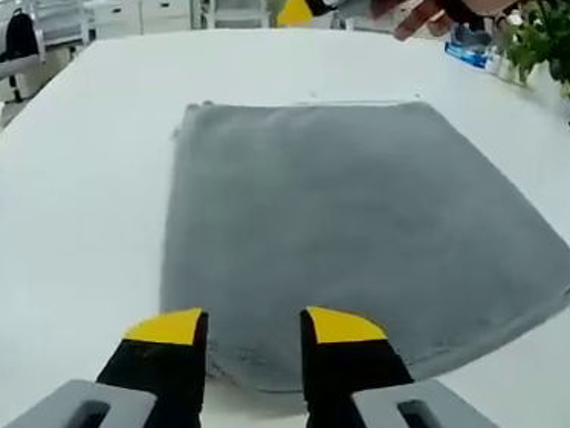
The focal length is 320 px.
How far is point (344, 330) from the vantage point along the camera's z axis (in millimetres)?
97

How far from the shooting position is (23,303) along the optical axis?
0.559 ft

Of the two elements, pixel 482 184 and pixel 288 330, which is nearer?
pixel 288 330

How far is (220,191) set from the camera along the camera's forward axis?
0.286 meters

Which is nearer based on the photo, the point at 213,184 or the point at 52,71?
the point at 213,184

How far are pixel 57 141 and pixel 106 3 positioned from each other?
241.6 cm

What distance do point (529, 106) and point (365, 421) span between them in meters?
0.843

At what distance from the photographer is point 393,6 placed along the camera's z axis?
0.837 ft

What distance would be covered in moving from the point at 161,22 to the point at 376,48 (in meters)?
2.031

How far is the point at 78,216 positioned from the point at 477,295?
1.093ft

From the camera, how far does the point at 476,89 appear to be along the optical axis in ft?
2.033

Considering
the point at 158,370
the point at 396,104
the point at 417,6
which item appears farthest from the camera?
the point at 396,104

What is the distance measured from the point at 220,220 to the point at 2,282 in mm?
192

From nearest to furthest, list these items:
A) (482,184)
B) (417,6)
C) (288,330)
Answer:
(288,330), (417,6), (482,184)

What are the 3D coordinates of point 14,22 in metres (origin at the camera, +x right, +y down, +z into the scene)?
(-1.978, -1.305, 1.412)

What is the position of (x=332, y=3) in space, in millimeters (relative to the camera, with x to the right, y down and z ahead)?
(45, -184, 242)

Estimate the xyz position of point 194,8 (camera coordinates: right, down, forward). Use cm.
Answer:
(-72.0, -162.9, 214.7)

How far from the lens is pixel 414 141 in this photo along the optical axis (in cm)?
38.8

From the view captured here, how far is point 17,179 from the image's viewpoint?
0.266 metres

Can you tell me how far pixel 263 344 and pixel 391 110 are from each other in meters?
0.399

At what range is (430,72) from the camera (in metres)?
0.670

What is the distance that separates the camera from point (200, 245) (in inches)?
9.33

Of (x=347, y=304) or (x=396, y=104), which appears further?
(x=396, y=104)
